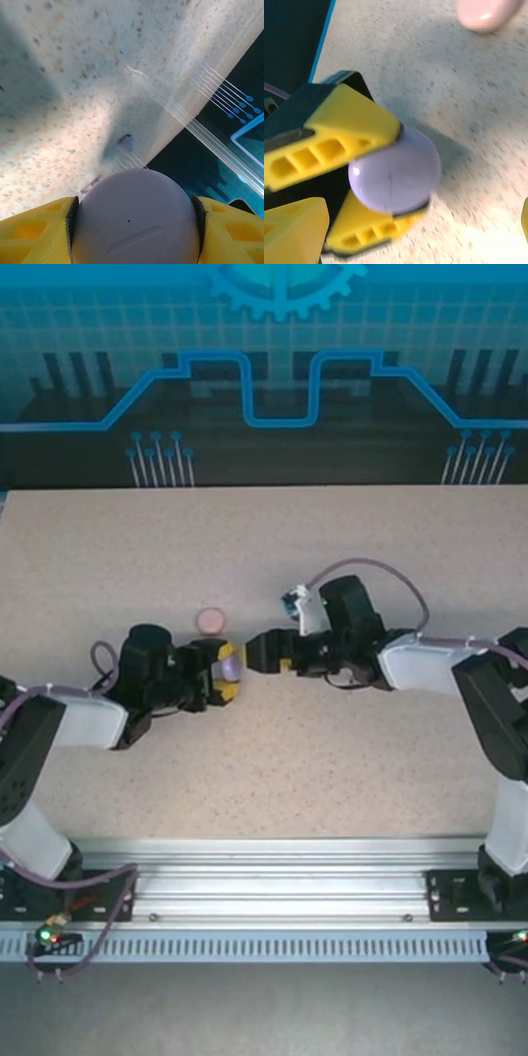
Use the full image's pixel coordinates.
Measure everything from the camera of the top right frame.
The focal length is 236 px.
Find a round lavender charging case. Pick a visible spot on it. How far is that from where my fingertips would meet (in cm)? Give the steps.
Where the fingertips would meet: pixel (424, 209), depth ≈ 9.3 cm
Round lavender charging case: pixel (396, 177), depth ≈ 11.3 cm
Ahead = object depth - fingertip depth = 11.3 - 9.3 = 2.0 cm
Right of the fingertips ≈ -1.3 cm
Down from the fingertips ≈ -0.8 cm
Total distance = sqrt(ahead^2 + right^2 + down^2) = sqrt(2.0^2 + (-1.3)^2 + (-0.8)^2) = 2.5 cm
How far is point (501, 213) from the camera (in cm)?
14.4
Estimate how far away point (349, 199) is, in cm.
14.5
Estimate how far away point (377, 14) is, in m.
0.325
